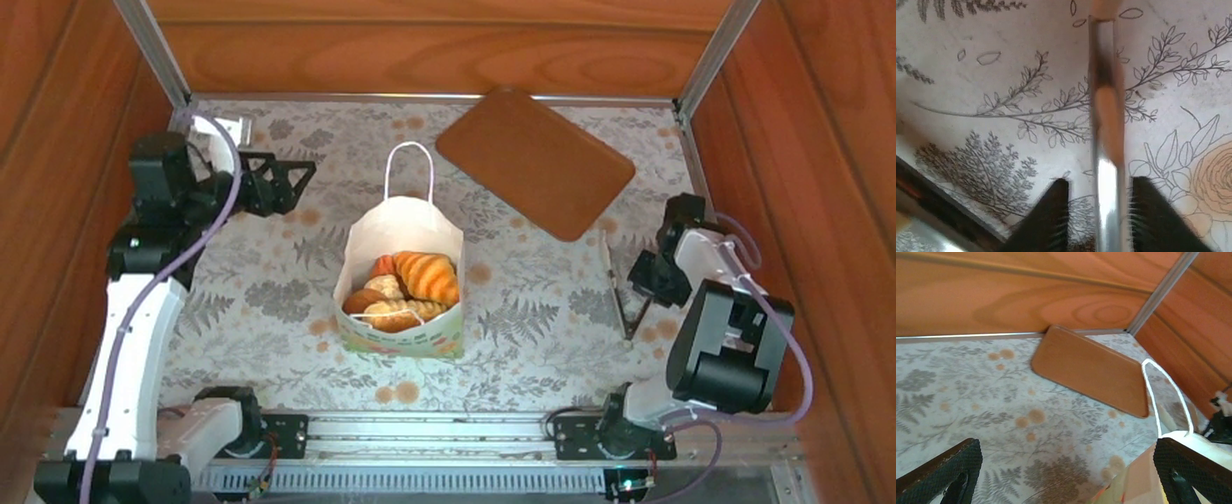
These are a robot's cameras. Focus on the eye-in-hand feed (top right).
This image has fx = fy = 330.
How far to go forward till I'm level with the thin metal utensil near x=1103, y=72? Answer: About 3.4 cm
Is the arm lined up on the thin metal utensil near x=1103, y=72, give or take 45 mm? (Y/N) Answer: Y
